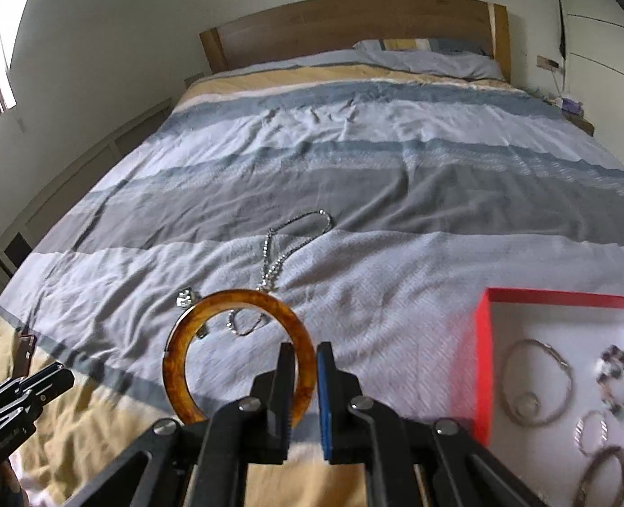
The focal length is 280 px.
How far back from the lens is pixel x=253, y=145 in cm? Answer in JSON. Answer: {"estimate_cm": 54}
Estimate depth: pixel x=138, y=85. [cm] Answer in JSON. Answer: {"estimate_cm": 135}
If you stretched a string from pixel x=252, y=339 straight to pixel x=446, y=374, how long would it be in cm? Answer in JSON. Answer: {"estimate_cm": 15}
